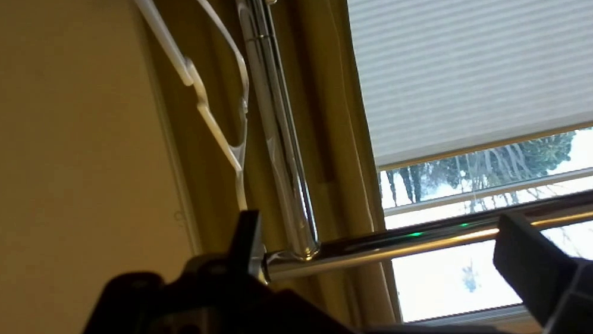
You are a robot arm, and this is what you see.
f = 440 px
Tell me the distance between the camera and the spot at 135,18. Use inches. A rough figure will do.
51 inches
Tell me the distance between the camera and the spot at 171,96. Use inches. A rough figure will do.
46 inches
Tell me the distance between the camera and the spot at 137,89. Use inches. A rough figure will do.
51 inches
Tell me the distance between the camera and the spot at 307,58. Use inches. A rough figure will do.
41 inches
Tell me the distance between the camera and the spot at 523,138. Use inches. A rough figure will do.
45 inches
